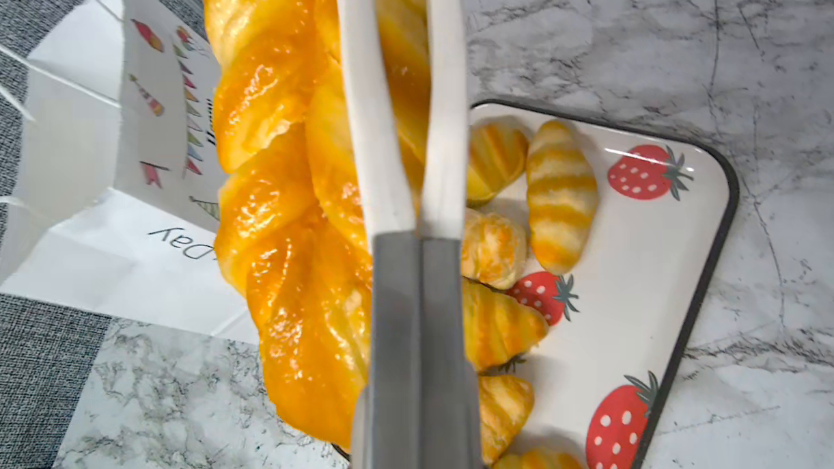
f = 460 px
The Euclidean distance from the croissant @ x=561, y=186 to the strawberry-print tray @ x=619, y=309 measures 10 cm.
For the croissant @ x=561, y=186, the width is 6 cm.
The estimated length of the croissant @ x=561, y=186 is 13 cm.
